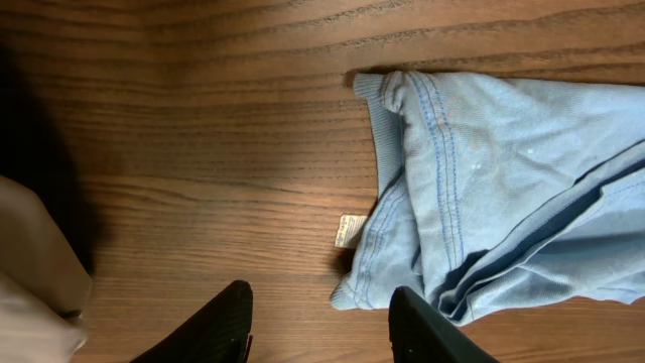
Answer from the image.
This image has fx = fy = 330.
Fingertips to the light blue garment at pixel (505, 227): how far in m? 0.172 m.
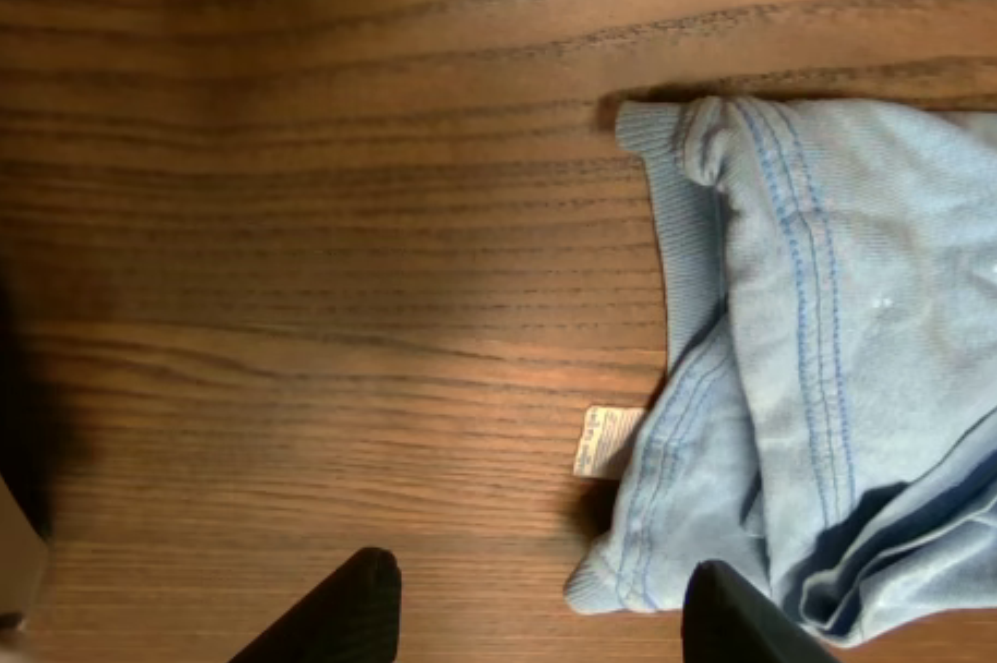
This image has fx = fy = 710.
Fingertips to the light blue garment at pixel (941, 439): how far in m? 0.169 m.
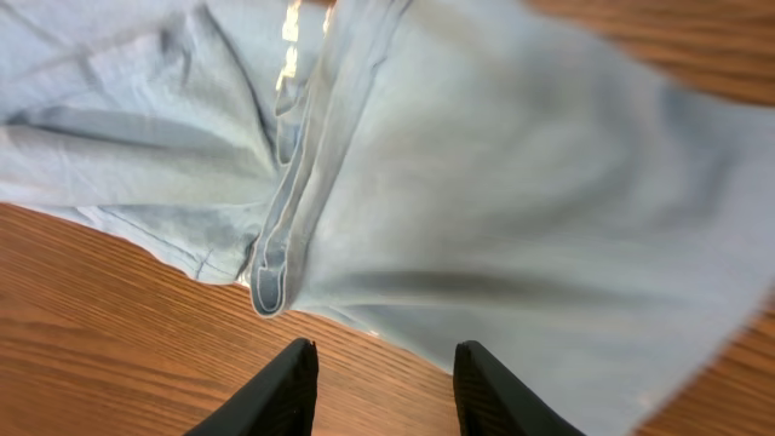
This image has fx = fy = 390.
Fingertips to the light blue garment at pixel (499, 194): how far in m? 0.129 m.
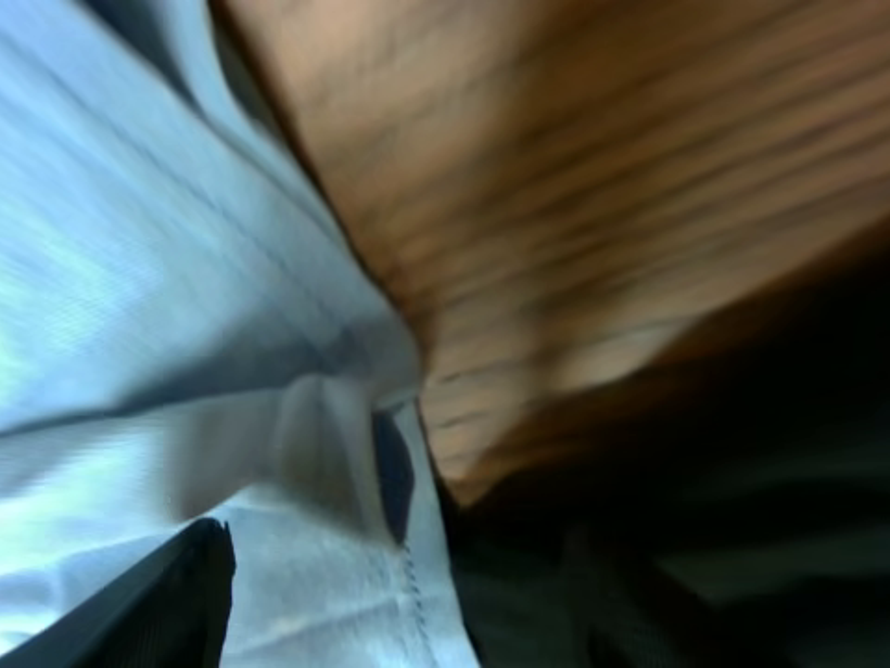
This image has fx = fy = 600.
Fingertips to the light blue garment at pixel (110, 344): how far in m? 0.067 m.
